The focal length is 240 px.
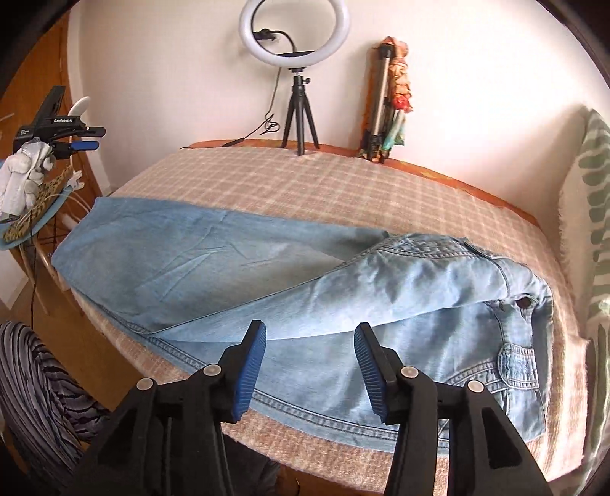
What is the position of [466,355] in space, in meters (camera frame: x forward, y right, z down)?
(0.191, 0.166, 0.095)

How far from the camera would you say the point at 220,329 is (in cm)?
20.0

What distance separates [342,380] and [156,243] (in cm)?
31.7

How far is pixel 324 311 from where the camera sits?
8.02 inches

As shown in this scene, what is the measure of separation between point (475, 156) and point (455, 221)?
0.261 meters

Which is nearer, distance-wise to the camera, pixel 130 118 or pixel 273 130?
pixel 273 130

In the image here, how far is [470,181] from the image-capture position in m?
0.491

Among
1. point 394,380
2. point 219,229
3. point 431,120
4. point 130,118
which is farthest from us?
point 130,118

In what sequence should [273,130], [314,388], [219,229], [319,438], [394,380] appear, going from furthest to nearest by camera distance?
[273,130] > [219,229] > [314,388] > [319,438] > [394,380]

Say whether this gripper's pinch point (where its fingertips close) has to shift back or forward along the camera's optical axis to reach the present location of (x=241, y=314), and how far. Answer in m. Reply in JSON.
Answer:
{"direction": "forward", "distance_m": 0.078}

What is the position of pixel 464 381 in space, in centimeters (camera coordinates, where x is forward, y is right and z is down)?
(17.1, 15.4, 11.5)

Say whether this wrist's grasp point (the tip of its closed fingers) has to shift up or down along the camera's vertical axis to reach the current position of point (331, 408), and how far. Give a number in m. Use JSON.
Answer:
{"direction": "down", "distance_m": 0.085}

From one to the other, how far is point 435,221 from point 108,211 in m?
0.678

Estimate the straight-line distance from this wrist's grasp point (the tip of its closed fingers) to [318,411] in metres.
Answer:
0.097

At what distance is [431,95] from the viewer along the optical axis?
391 millimetres

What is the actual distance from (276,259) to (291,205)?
13.0 cm

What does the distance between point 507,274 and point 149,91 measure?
1220 millimetres

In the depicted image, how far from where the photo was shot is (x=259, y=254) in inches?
11.50

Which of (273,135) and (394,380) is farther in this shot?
(273,135)

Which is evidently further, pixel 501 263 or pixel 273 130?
pixel 273 130

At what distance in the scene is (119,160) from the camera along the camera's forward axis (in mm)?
992

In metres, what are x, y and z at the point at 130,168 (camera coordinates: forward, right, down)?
(1.005, -1.038, -0.558)

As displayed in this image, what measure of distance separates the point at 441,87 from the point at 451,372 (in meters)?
0.573

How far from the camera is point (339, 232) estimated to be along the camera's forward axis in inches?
12.36

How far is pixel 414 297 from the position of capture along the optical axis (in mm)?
205

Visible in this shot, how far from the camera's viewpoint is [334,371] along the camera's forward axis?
7.69 inches

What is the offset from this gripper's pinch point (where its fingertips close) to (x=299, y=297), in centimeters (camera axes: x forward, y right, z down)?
(8.4, -0.8, -0.6)
